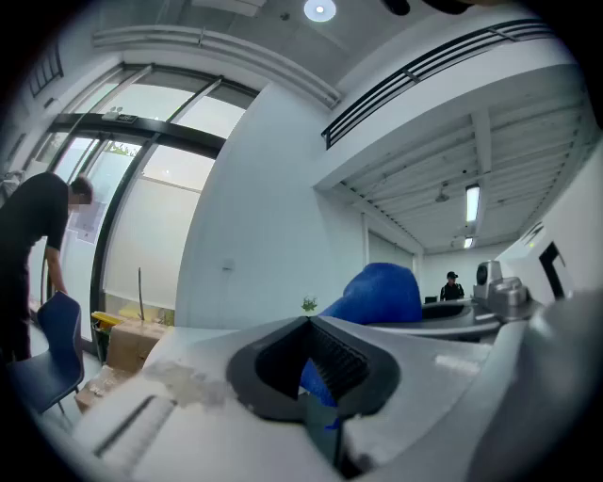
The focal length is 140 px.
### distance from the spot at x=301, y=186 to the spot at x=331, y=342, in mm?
1849 millimeters

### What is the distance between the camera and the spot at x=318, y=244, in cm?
173.1 centimeters

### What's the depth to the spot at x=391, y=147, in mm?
1074 millimeters

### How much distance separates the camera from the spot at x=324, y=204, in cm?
193.1 centimeters

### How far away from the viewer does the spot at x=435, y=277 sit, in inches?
137.8 inches

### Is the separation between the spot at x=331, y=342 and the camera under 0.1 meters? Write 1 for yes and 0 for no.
1

